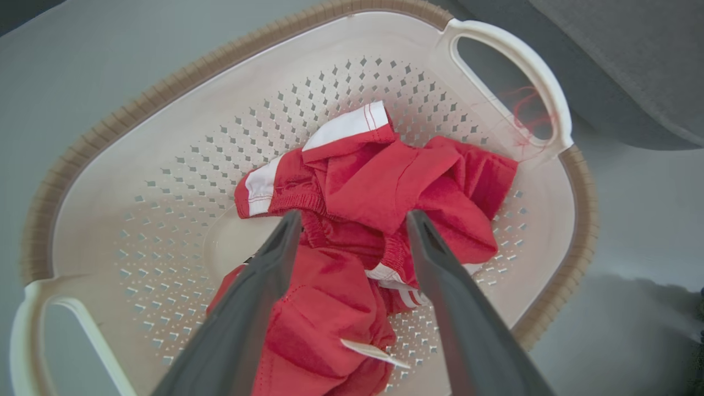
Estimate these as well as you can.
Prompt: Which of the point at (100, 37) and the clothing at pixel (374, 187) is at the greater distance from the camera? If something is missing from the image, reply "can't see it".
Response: the point at (100, 37)

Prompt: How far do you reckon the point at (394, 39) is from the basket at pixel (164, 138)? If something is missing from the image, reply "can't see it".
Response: about 0.184 m

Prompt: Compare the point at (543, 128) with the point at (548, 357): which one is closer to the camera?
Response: the point at (543, 128)

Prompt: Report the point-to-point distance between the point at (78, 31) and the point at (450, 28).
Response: about 0.432 m

